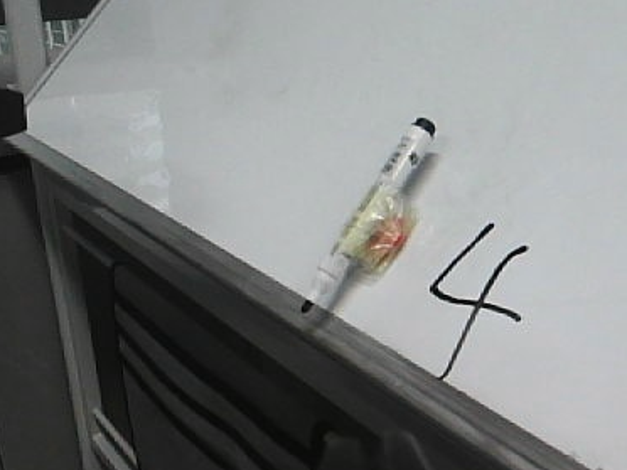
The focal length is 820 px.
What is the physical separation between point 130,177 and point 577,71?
15.72 inches

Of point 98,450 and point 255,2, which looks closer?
point 255,2

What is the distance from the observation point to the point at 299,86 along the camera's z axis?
2.042ft

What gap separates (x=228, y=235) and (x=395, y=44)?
0.571ft

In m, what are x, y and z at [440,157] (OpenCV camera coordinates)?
(0.074, -0.045, 0.481)

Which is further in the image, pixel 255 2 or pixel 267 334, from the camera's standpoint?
pixel 255 2

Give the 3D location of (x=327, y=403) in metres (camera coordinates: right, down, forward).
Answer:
(0.010, 0.113, 0.551)

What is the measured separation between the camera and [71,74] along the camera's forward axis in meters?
0.920

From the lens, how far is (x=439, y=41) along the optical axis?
1.781 feet

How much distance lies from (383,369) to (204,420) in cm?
38.9

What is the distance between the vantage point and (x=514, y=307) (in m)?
0.388

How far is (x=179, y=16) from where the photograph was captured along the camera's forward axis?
2.720 ft

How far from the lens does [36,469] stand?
4.020ft

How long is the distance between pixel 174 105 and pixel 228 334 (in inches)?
8.30

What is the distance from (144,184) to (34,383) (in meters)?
0.610

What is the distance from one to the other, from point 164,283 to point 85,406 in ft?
1.649

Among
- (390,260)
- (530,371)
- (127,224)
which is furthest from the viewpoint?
(127,224)

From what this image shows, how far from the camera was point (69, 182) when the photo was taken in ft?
2.578

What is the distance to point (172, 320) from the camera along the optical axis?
77.2 cm

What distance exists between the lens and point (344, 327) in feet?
1.487

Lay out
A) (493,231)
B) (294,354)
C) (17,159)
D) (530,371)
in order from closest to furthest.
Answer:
(530,371)
(493,231)
(294,354)
(17,159)

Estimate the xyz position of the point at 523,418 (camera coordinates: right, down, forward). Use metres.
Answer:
(0.092, 0.080, 0.353)

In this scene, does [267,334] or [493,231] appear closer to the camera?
[493,231]
